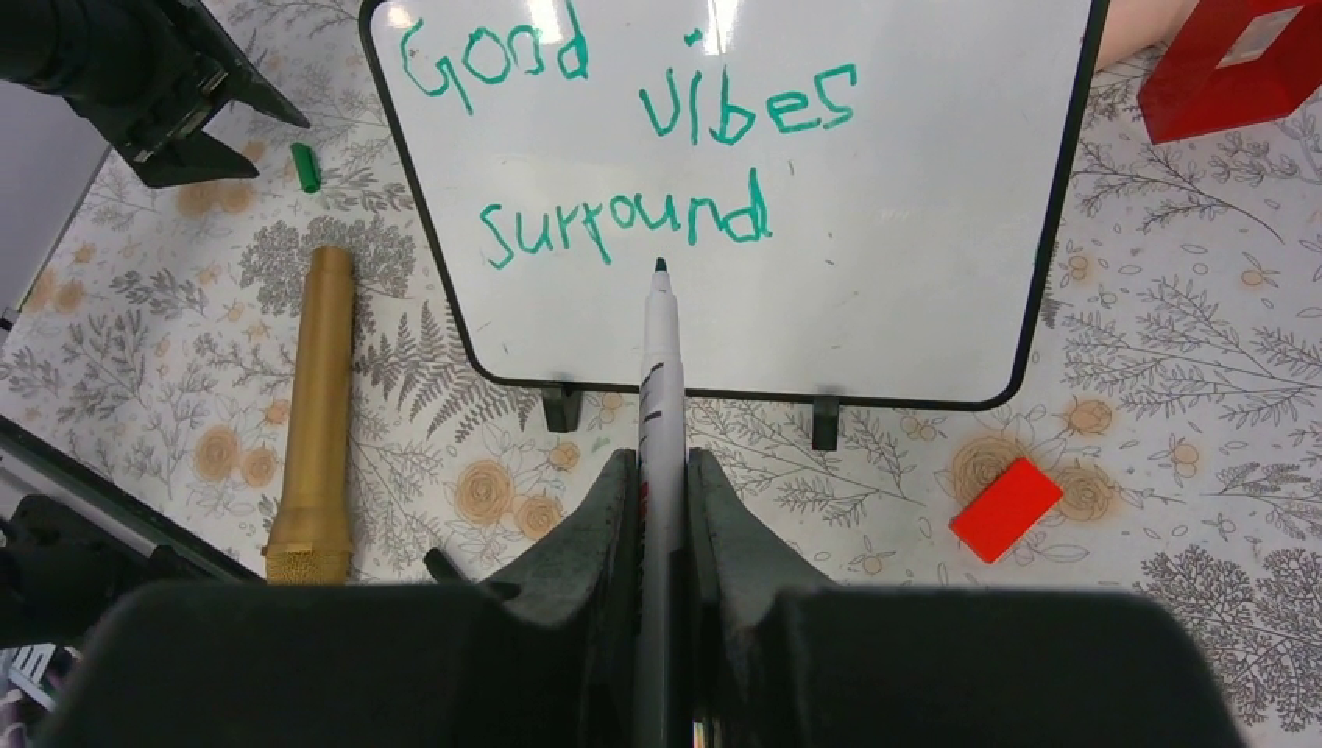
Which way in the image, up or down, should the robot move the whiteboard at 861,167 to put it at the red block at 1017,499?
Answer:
down
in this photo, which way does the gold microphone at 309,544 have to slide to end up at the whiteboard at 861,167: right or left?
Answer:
right
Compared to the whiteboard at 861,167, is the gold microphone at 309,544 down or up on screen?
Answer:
down
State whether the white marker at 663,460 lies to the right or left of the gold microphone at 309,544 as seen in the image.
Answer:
right
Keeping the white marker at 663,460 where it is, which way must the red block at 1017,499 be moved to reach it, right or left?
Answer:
left
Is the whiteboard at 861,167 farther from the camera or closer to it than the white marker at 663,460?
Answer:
farther
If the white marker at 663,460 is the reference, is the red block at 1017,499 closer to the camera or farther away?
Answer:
farther
